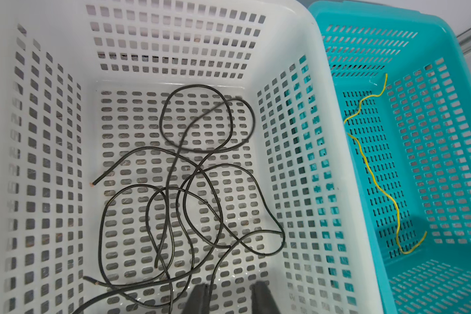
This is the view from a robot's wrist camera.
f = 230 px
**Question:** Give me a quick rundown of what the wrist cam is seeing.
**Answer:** Two slotted plastic baskets sit side by side, a white one filling most of the view and a teal one at the right. The white one holds a loose tangle of dark cable, and the teal one has a thin yellow cord or wire in it. Dark shapes that look like gripper fingertips show at the bottom edge.

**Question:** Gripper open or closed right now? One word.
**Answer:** Open

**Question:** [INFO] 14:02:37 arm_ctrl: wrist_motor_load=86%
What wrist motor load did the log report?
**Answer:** The log reported a wrist motor load of 86%.

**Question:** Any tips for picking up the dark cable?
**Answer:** Grip it at a loose section and lift slowly so the loops don't tighten or snag on the basket slots.

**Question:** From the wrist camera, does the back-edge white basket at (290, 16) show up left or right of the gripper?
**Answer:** right

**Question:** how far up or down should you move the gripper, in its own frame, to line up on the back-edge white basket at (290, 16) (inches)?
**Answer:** up: 4.5 in

